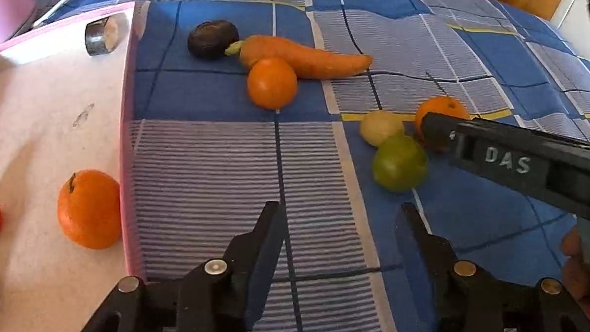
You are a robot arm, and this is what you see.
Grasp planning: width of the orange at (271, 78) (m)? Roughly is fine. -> 0.03 m, roughly.
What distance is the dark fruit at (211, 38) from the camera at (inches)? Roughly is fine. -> 9 in or so.
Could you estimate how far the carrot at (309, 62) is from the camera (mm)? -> 222 mm.
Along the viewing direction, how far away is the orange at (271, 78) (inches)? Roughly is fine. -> Estimated at 8 in.
